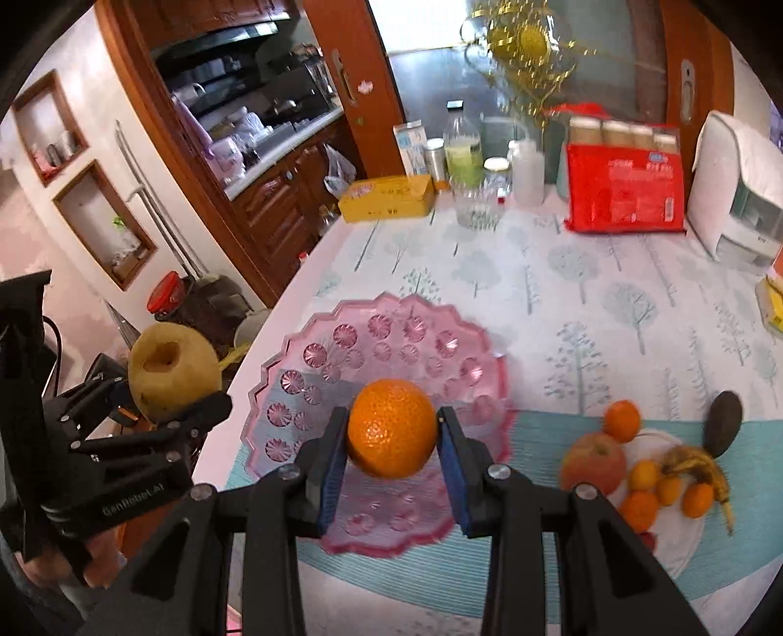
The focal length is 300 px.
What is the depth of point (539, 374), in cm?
31.0
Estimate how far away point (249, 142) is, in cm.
110.5
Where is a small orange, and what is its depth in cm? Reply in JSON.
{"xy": [392, 427], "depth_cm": 9.6}
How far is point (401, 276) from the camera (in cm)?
45.5
